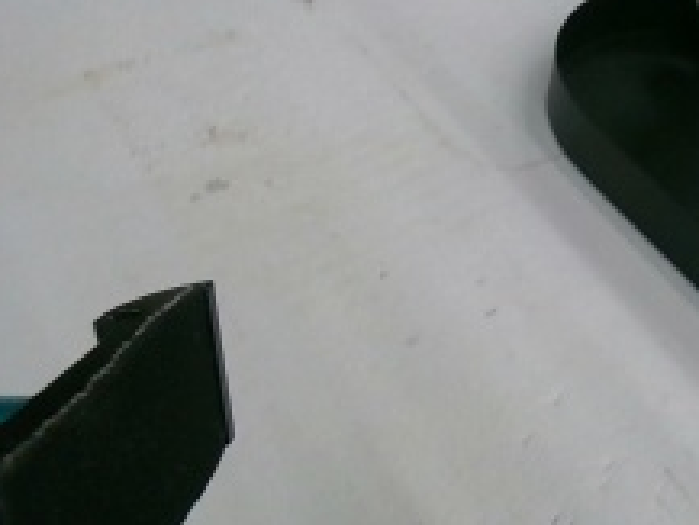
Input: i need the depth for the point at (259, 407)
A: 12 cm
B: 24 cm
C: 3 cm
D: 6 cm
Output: B
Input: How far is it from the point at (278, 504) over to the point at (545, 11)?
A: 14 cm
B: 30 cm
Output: B
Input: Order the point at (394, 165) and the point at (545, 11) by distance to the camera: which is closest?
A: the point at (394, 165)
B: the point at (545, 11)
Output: A
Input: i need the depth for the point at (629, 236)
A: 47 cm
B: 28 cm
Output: B
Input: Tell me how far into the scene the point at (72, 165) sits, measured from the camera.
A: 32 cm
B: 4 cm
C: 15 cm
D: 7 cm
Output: A
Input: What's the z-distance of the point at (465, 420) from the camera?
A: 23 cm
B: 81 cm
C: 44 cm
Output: A
